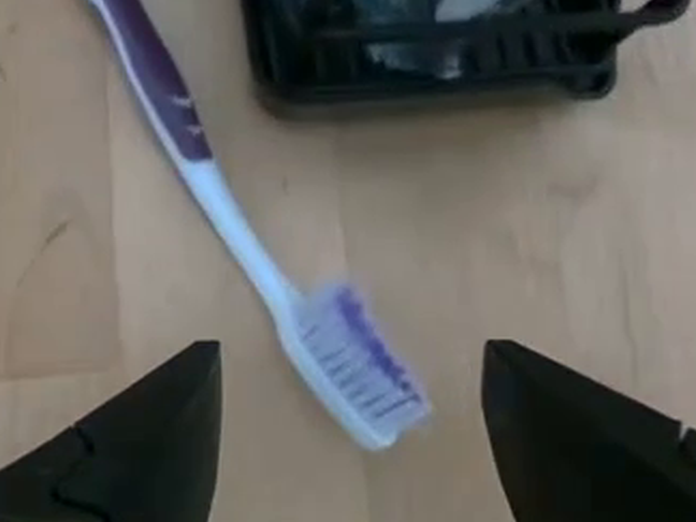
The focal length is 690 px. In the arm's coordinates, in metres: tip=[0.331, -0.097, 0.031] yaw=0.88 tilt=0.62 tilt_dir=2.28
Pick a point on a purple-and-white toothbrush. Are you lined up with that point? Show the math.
Purple-and-white toothbrush: pixel (207, 181)
Going straight down, the gripper lands at: (323, 375)
Gap right in the image ≈ -0.023 m
Gap up in the image ≈ 0.039 m
Image right, in the arm's axes = (cos(yaw), sin(yaw)) = (cos(0.88), sin(0.88)) = (0.637, 0.771)
Image up, in the arm's axes = (-sin(yaw), cos(yaw)) = (-0.771, 0.637)
Move = gap right · image right + gap up · image up = -0.023 · (0.637, 0.771) + 0.039 · (-0.771, 0.637) = (-0.045, 0.007) m
Target = tip + move = (0.331, -0.097) + (-0.045, 0.007) = (0.286, -0.090) m
Distance to move = √((-0.045)² + 0.007²) = 0.046 m
Lined up (within 0.02 m)? 0.046 ≥ 0.02, so no
